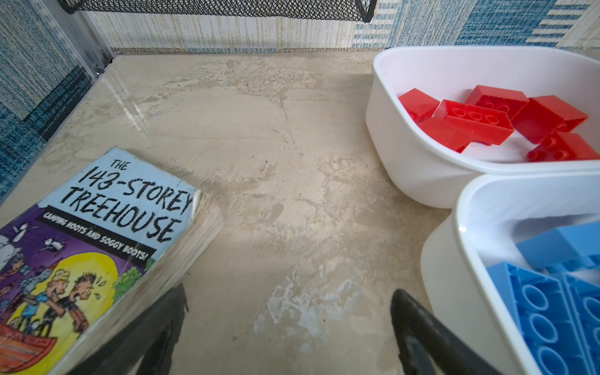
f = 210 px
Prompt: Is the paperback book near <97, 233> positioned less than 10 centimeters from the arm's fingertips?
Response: no

